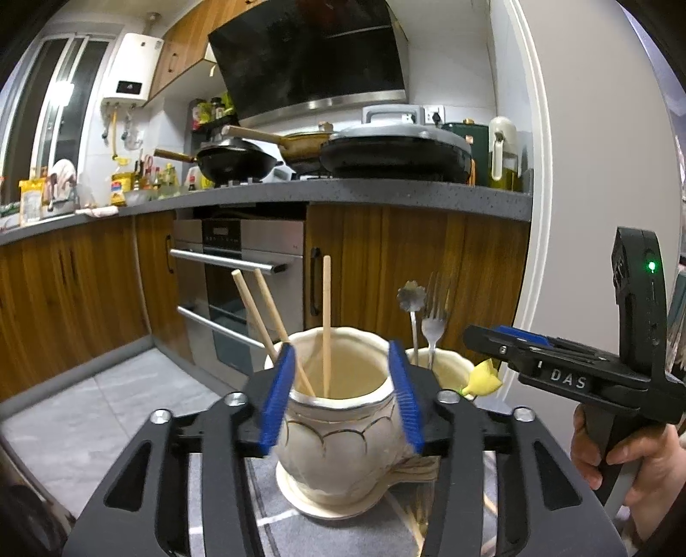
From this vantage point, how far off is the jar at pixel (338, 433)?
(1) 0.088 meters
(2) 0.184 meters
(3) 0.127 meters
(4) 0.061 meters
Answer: 3
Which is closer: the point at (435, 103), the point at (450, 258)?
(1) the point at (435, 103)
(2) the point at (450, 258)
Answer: 2
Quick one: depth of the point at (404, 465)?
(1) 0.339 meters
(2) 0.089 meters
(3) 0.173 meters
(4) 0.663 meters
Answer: 3
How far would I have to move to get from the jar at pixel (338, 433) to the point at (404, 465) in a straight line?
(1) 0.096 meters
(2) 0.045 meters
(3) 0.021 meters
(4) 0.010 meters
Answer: 1
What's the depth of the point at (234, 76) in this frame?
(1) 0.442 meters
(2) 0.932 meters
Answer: 2
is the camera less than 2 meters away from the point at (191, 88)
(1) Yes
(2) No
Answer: 1
